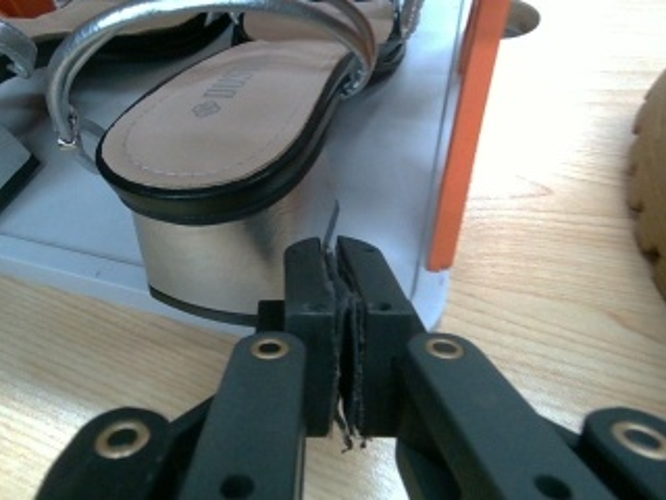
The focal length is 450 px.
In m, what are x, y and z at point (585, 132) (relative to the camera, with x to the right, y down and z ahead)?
(0.103, -0.049, 0.196)

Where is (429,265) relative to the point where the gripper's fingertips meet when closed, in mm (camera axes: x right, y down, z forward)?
(31, -2, 28)

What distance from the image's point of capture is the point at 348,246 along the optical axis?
0.096 meters

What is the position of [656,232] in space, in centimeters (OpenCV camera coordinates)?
(10.0, -0.6, 15.0)

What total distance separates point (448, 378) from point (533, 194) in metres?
0.131

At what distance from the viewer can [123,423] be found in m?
0.054

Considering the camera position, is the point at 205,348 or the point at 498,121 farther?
the point at 498,121

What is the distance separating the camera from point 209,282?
0.097 meters

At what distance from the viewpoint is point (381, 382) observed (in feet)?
0.249

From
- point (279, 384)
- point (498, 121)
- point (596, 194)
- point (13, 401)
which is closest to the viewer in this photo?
point (279, 384)

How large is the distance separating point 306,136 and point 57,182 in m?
0.135

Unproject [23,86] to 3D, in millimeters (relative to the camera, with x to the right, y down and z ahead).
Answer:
(-158, -84, 216)

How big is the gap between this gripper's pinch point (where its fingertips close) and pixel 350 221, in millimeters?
48

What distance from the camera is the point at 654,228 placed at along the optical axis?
151mm

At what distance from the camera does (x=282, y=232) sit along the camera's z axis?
95 millimetres

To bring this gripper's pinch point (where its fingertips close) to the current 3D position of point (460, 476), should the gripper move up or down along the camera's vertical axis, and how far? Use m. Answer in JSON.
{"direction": "down", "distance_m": 0.020}

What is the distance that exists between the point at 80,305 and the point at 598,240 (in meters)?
0.178

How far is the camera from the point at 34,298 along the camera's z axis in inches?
5.90

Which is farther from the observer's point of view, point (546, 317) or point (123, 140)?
point (546, 317)

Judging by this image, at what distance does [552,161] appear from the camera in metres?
0.186

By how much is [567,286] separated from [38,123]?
227 millimetres

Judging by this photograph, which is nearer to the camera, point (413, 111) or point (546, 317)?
point (546, 317)

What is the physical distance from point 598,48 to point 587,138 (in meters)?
0.072

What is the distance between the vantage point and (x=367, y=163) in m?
0.175

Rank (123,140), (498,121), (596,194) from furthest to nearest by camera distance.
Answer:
(498,121) > (596,194) > (123,140)

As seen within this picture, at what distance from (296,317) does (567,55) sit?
0.225 metres

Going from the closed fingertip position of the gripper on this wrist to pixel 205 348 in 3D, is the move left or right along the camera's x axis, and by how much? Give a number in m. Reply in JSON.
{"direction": "left", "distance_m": 0.038}
